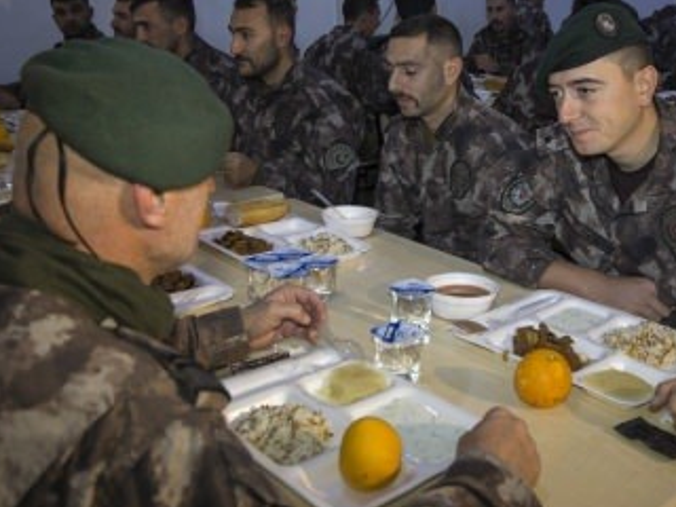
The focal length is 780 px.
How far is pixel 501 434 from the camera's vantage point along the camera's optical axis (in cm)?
129

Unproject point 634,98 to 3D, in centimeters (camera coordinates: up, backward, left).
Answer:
(44, -209, -84)

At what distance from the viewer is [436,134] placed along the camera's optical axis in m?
3.32

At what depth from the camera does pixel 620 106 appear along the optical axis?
6.80 ft

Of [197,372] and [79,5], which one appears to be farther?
[79,5]

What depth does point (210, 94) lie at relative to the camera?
3.56 feet

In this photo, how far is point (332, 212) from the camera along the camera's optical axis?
276 centimetres

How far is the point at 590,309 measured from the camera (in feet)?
6.54

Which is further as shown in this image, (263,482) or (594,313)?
(594,313)

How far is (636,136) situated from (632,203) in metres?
0.21

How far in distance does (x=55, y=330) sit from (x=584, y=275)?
1.57m

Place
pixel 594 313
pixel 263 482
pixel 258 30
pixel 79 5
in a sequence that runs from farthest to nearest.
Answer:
pixel 79 5 > pixel 258 30 > pixel 594 313 > pixel 263 482

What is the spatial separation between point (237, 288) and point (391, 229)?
1189 millimetres

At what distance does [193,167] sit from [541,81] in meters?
1.45

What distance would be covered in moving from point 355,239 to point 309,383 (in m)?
1.07

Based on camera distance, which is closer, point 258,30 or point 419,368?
point 419,368

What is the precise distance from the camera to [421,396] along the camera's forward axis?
161 cm

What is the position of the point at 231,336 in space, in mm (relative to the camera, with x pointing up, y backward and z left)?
(-185, -1859, 236)

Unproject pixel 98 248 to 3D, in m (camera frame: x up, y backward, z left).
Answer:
(0.01, -1.09, 0.31)

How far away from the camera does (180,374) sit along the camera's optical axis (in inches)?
42.0

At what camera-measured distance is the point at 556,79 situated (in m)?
2.12

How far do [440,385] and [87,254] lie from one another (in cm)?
89

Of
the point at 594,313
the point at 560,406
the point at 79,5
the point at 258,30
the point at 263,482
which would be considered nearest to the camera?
the point at 263,482
